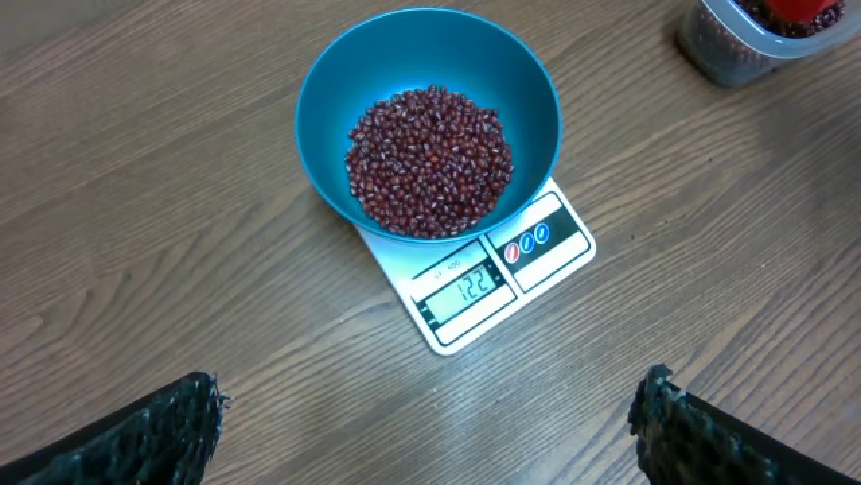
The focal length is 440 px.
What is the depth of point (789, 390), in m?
0.33
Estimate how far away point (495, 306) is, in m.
0.33
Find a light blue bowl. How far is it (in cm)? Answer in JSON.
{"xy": [404, 57], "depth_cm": 32.8}
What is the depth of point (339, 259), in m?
0.35
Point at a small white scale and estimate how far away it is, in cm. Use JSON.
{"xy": [501, 275], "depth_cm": 33.3}
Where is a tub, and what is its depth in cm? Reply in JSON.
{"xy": [747, 33], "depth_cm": 33.8}
